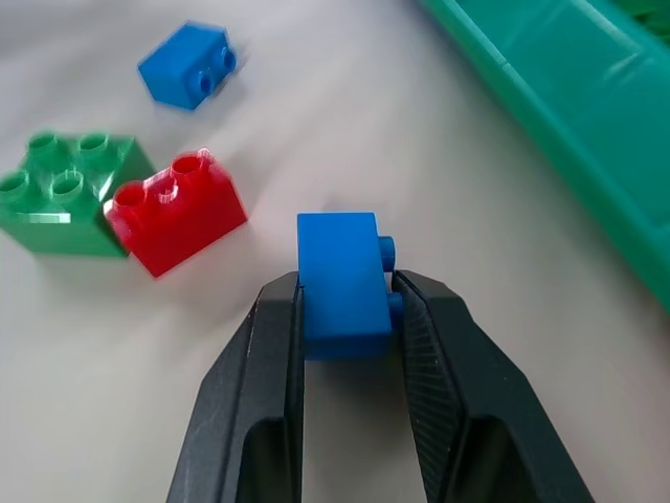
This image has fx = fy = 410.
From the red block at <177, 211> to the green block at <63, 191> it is 3.3 cm.
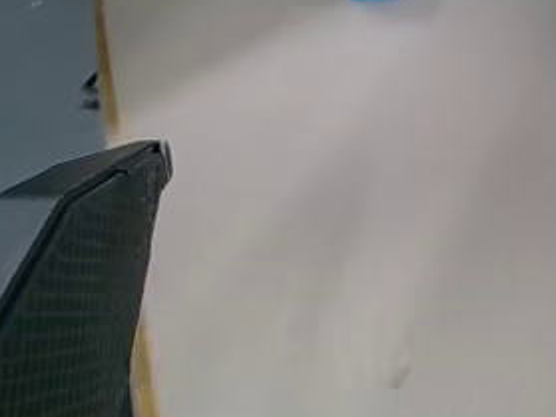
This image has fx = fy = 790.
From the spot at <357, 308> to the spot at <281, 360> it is 2.2 cm.
